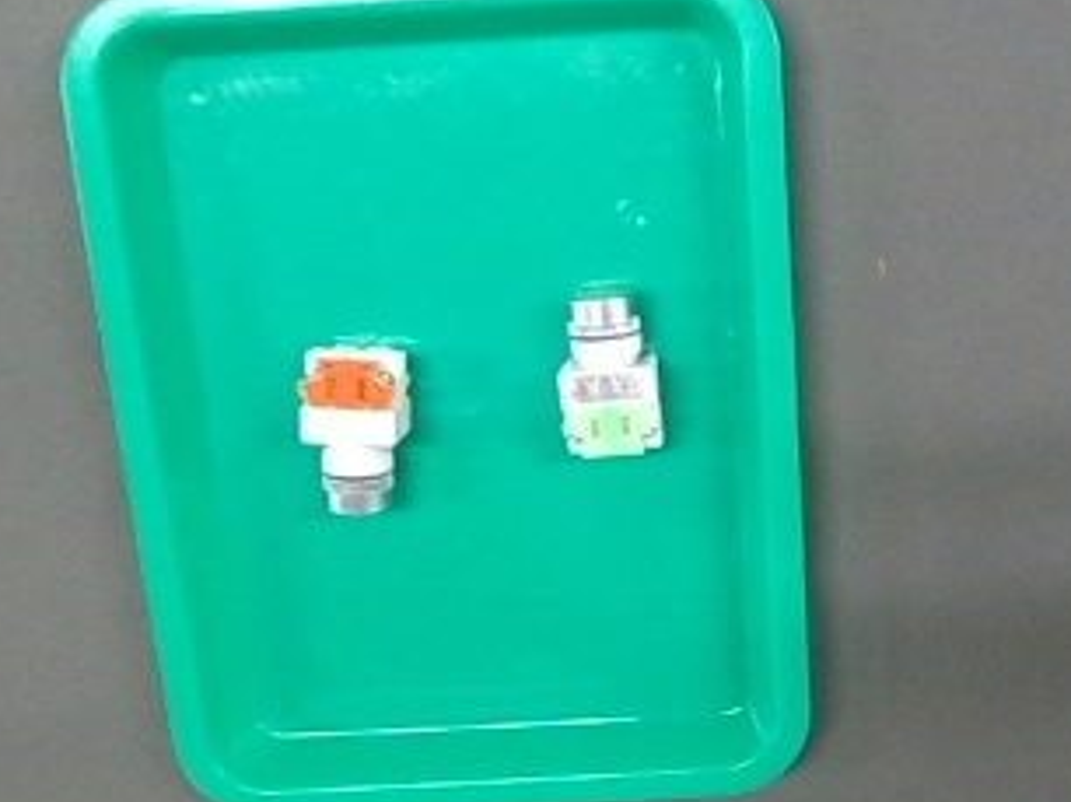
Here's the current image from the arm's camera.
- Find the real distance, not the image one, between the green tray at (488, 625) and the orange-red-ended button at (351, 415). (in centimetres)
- approximately 11.0 cm
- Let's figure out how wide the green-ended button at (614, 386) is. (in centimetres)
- approximately 3.6 cm
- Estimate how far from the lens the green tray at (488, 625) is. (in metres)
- approximately 0.575 m
